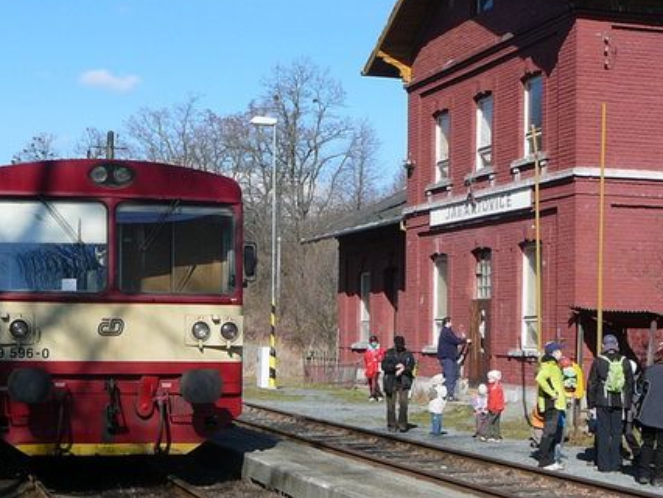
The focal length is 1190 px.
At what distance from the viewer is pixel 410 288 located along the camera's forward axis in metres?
29.2

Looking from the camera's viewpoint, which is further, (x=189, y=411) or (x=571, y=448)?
(x=571, y=448)

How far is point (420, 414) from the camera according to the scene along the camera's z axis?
22817 millimetres

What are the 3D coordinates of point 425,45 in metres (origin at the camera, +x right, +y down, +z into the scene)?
(2.24, -4.86, 29.24)

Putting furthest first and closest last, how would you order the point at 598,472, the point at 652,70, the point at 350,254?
the point at 350,254, the point at 652,70, the point at 598,472

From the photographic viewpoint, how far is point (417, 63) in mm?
29623

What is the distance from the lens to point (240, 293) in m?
11.8

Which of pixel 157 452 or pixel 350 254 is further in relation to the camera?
pixel 350 254

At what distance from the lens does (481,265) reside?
26188 mm

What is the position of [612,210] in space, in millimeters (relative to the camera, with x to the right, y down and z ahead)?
(5215, -690, 22746)

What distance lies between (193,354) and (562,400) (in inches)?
194

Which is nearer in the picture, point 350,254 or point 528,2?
point 528,2

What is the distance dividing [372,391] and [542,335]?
206 inches

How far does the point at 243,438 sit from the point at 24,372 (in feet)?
21.9

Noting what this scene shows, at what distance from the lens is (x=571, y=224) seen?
22.4 meters

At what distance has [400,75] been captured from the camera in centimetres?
3033

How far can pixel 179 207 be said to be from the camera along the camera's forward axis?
38.8ft

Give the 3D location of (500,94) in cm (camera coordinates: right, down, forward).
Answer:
(352, -323, 2556)

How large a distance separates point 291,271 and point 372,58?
25154 millimetres

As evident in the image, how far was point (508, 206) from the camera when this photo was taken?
24.7 meters

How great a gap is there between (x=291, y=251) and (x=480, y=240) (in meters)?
31.3

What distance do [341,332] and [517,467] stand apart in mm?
21433

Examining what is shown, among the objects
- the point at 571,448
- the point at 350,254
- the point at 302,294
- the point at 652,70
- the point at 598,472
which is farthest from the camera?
the point at 302,294
